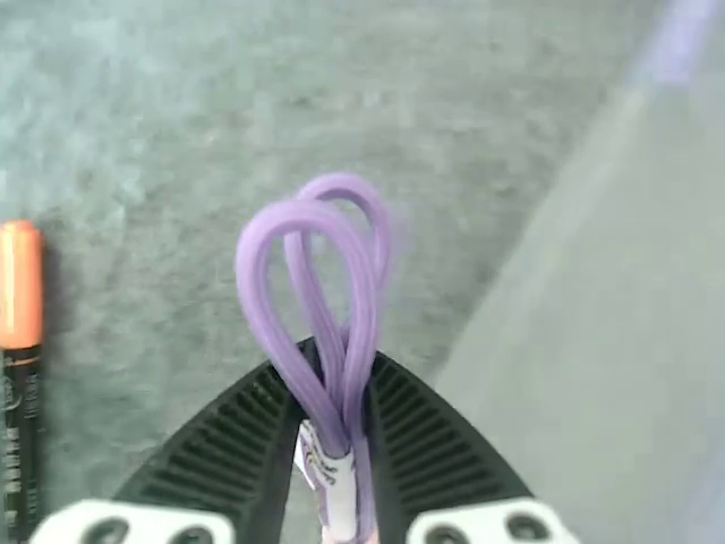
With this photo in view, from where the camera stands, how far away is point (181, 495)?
0.260ft

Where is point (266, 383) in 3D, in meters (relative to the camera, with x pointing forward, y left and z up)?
(0.111, 0.023, -0.024)

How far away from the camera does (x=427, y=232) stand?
18.4 cm

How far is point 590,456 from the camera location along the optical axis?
0.200 meters

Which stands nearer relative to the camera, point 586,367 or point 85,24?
point 85,24

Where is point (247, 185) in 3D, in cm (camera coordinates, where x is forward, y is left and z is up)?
(17.7, 4.4, 3.0)

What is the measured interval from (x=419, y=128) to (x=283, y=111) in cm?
4.7

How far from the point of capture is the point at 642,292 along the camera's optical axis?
19.4cm

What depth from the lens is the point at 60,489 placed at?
0.184 m

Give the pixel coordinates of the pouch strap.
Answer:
(360,295)

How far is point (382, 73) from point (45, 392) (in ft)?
0.531

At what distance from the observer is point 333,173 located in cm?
17.9

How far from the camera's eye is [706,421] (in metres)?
0.203

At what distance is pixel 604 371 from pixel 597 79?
0.353ft

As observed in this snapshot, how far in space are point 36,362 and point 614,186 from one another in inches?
8.30

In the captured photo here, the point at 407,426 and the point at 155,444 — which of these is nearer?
the point at 407,426

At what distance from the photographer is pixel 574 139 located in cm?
18.5

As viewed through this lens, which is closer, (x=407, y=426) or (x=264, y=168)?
(x=407, y=426)
